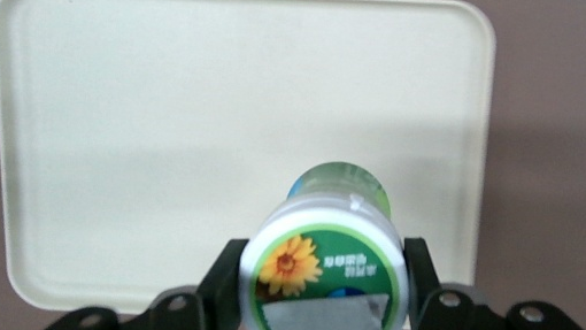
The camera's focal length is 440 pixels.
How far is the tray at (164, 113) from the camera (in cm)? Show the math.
True span ~ 39.2 cm
Edges: (0, 143), (482, 165)
Span in pixels = sqrt((482 - 0)**2 + (165 - 143)**2) = 483 px
Depth = focal length * true span / span in pixels = 440 * 39.2 / 483 = 35.7 cm
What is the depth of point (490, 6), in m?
0.342
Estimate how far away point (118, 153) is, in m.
0.359
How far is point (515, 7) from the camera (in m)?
0.342
